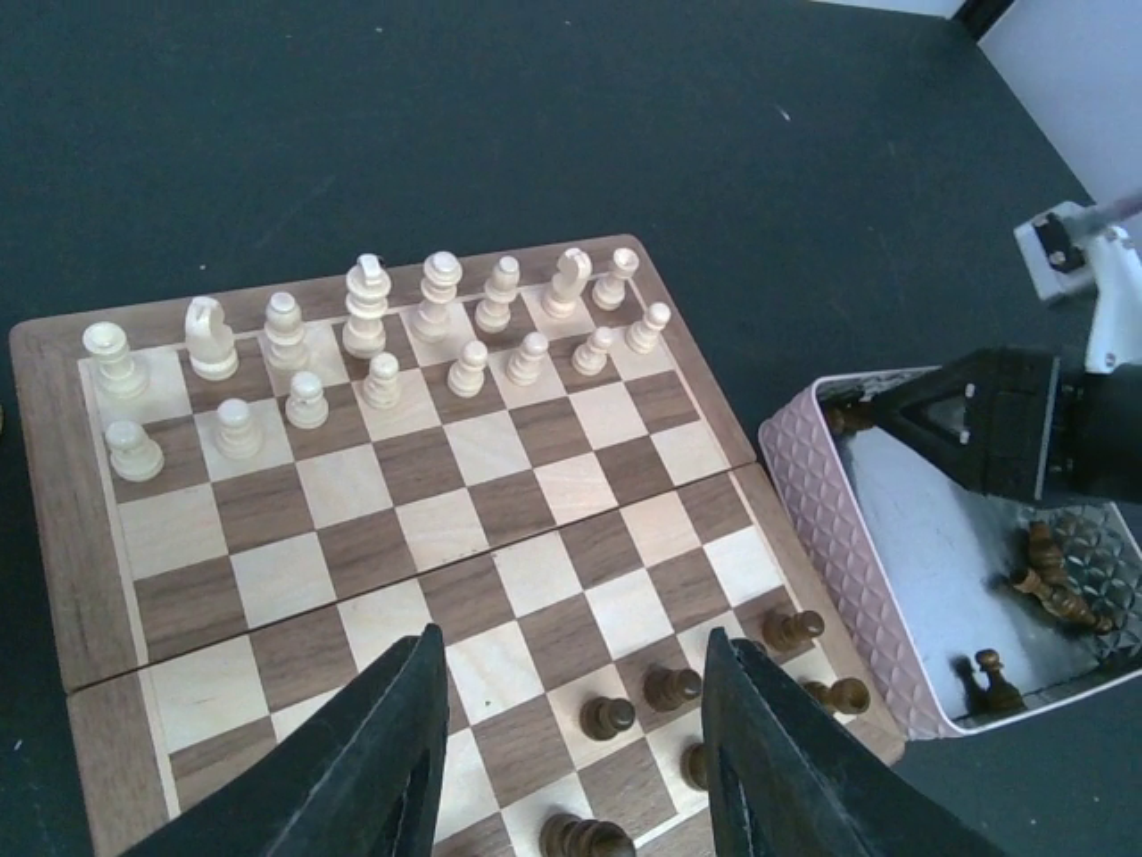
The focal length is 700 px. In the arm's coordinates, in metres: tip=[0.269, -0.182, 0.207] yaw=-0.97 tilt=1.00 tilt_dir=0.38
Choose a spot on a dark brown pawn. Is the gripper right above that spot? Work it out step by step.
Dark brown pawn: pixel (604, 718)
Going straight down, the gripper lands at: (411, 769)
Offset right in the image: about 0.060 m
Offset up in the image: about 0.016 m
Image right, in the arm's axes = (cos(yaw), sin(yaw)) = (cos(-0.97), sin(-0.97)) = (0.565, -0.825)
Image up, in the arm's axes = (-sin(yaw), cos(yaw)) = (0.825, 0.565)
Move = offset right * image right + offset up * image up = 0.060 * (0.565, -0.825) + 0.016 * (0.825, 0.565) = (0.047, -0.040) m
New position = tip + move = (0.269, -0.182) + (0.047, -0.040) = (0.316, -0.222) m
Length of the move = sqrt(0.047^2 + (-0.040)^2) = 0.062 m
Lined up (within 0.02 m)? 0.062 >= 0.02, so no
